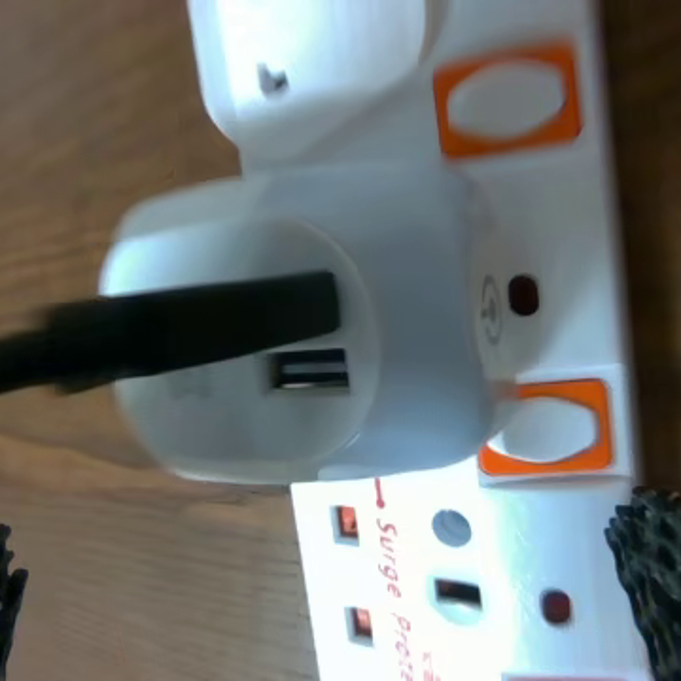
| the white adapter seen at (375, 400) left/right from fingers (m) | 0.011 right |
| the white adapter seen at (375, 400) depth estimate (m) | 0.080 |
